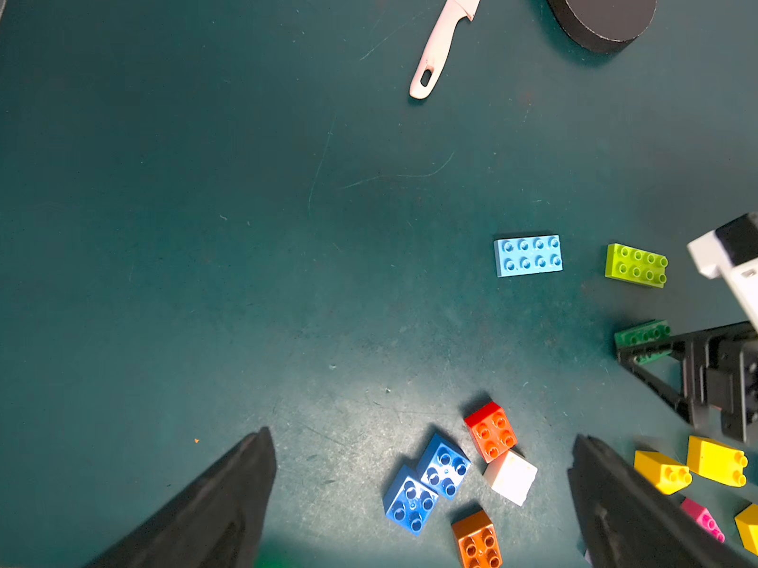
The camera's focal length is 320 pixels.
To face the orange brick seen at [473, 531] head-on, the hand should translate 4.1 cm to the right and 20.2 cm down.
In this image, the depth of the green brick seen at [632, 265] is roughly 31.2 cm.
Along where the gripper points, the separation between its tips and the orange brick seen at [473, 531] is 8.1 cm.
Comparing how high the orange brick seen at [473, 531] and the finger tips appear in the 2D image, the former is lower.
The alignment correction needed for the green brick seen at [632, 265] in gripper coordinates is 20.5 cm to the right and 4.3 cm down.
